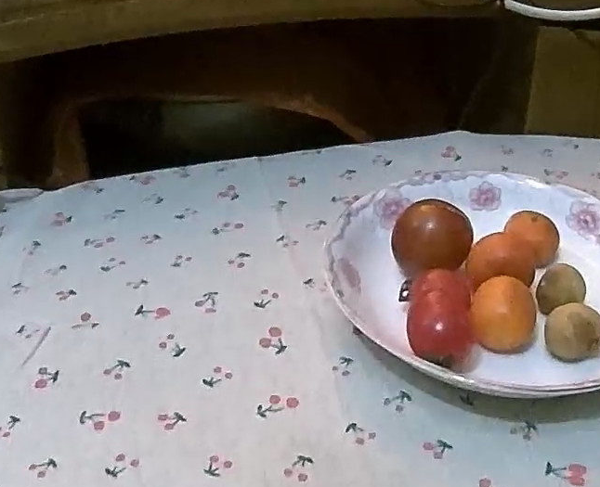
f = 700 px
**Check whether the surface at column 75, row 223 lies at a greater depth than the surface at column 226, row 467.**
yes

**Check whether the surface at column 131, row 26 lies at a greater depth than the surface at column 472, row 408.**
yes

**Check whether the surface at column 395, row 276 lies at a greater depth than the surface at column 313, row 469.**
yes

